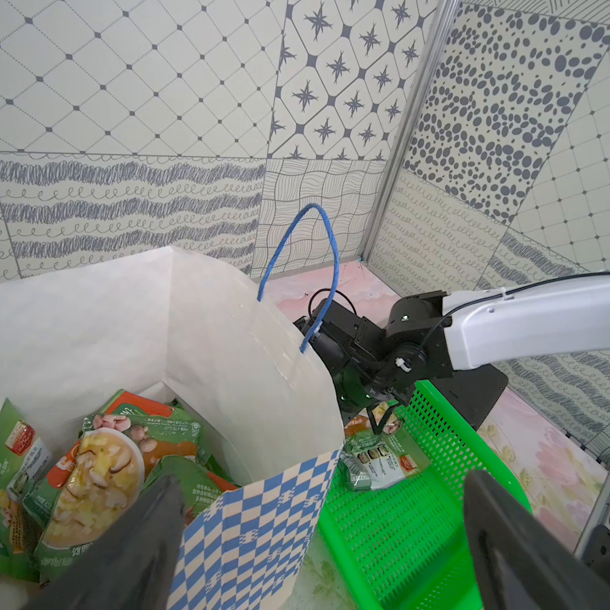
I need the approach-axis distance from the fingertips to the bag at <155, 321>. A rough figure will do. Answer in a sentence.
The remaining forward travel before the fingers are even with the bag at <155, 321> is 27 centimetres.

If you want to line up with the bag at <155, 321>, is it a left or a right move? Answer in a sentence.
To center on the bag at <155, 321>, the arm must translate left.

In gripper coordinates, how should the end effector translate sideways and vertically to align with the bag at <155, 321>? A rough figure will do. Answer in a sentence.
The in-plane displacement from the gripper axis to the bag at <155, 321> amounts to 19 centimetres left and 11 centimetres down.

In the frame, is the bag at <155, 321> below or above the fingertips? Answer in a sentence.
The bag at <155, 321> appears above the fingertips in the frame.

